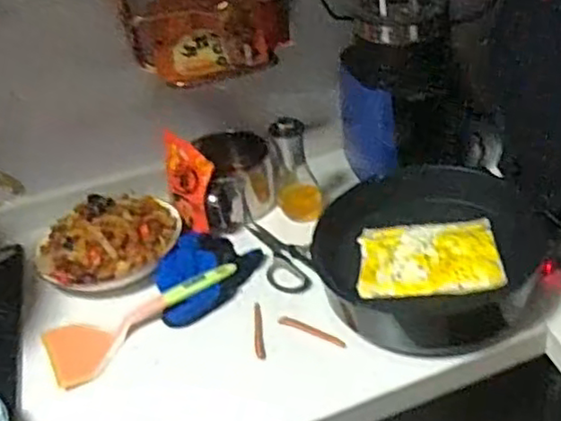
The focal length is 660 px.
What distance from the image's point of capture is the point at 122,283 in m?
0.969

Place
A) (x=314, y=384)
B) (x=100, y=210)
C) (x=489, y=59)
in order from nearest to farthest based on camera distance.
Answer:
(x=314, y=384) → (x=489, y=59) → (x=100, y=210)

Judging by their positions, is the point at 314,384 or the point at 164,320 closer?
the point at 314,384

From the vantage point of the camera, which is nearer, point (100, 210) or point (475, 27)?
point (475, 27)

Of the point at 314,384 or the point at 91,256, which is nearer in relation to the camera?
the point at 314,384

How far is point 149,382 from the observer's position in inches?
34.39

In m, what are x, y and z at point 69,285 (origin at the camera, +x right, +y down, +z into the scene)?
(-0.275, 0.103, 0.969)

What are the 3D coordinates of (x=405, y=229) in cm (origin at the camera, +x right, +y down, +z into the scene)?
(17.8, 2.6, 92.6)

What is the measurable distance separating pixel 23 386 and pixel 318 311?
1.198 feet

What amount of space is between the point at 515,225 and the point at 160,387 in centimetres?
52.4

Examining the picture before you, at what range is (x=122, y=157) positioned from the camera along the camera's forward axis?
1.187 meters

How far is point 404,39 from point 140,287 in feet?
1.657

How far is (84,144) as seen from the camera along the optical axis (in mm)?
1163

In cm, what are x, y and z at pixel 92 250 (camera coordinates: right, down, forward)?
(-24.8, 5.6, 97.7)

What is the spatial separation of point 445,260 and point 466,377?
15.4 centimetres

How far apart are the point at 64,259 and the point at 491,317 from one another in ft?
1.929

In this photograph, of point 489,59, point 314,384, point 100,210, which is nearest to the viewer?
point 314,384

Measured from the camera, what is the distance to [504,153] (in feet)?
3.040

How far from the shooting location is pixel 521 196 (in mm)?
912

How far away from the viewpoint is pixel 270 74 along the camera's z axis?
1169 mm

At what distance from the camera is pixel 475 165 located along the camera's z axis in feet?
3.124

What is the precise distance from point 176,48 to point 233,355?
42.4 cm

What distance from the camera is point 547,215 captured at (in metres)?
0.891
